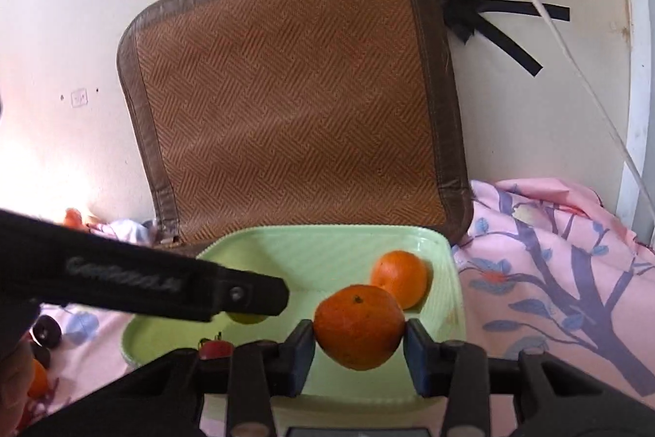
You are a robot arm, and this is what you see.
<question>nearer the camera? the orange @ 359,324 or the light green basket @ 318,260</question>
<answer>Should be the orange.</answer>
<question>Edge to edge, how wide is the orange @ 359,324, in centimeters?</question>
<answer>I'd say 3.2 centimeters.</answer>
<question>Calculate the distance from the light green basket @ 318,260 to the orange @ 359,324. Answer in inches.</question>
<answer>My estimate is 6.3 inches.</answer>
